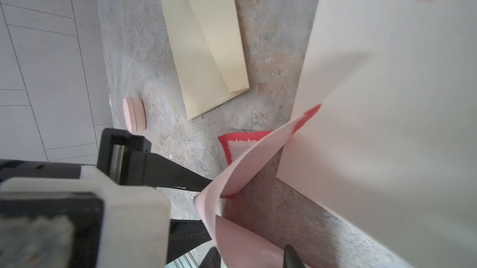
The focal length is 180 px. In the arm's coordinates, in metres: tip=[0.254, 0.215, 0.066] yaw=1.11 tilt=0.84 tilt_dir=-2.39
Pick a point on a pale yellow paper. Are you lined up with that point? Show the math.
Pale yellow paper: at (210, 45)
Going straight down, the gripper lands at: (300, 216)
Error right in the picture ≈ -0.085 m
Error up in the picture ≈ 0.120 m
Picture right, in the arm's axes = (cos(yaw), sin(yaw)) = (cos(1.11), sin(1.11)) = (0.445, 0.896)
Picture up, in the arm's axes = (-sin(yaw), cos(yaw)) = (-0.896, 0.445)
Move = error right * picture right + error up * picture up = -0.085 * (0.445, 0.896) + 0.120 * (-0.896, 0.445) = (-0.145, -0.023) m
Goal = tip + move = (0.254, 0.215) + (-0.145, -0.023) = (0.109, 0.192) m
Distance to move = sqrt((-0.145)^2 + (-0.023)^2) = 0.147 m
Lined up (within 0.02 m)? 0.147 >= 0.02, so no
